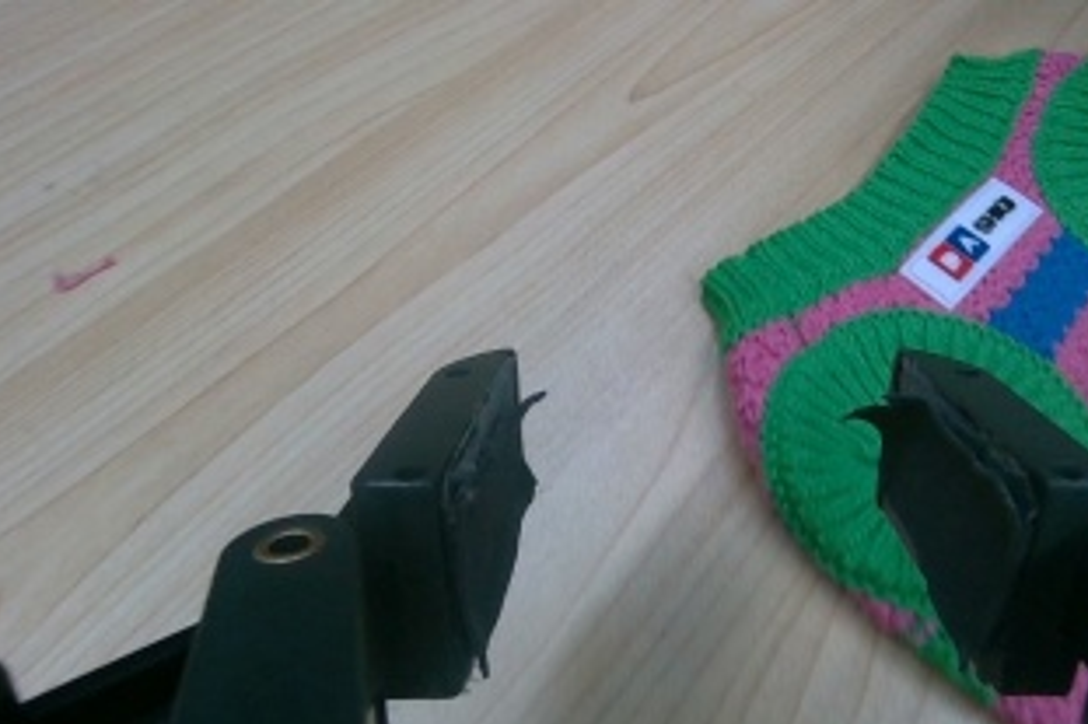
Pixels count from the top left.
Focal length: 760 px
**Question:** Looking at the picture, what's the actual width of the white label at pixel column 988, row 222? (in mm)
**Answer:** 16 millimeters

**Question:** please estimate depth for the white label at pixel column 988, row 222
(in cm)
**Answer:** 17.3 centimeters

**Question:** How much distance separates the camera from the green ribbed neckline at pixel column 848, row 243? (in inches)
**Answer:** 6.8 inches

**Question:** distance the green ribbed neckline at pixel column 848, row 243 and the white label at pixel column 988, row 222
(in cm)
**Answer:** 3.3 centimeters

